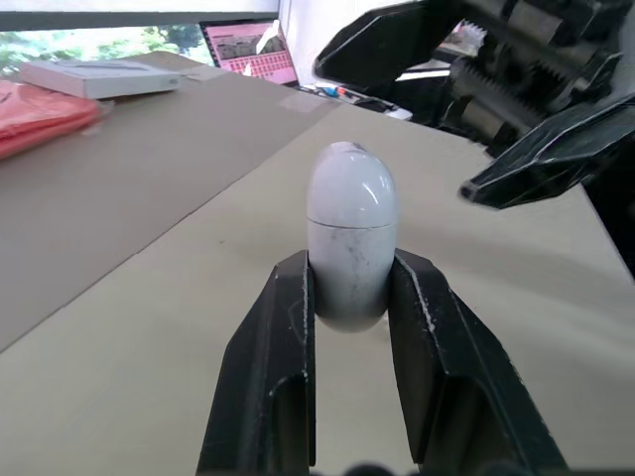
Query: Need the farther of pixel (204, 55) and pixel (344, 195) from the camera. Tell me briefly.
Result: Of the pair pixel (204, 55) and pixel (344, 195), the one farther out is pixel (204, 55).
Query: Estimate depth: pixel (62, 311). Report lengths in centimeters. Round it. Tell me briefly.
Result: The camera sees pixel (62, 311) at a depth of 22 cm.
Query: Where along the depth axis is pixel (220, 48), counting from the camera? Report lengths in centimeters. Round it. Tell me briefly.
Result: In this image, the depth of pixel (220, 48) is roughly 95 cm.
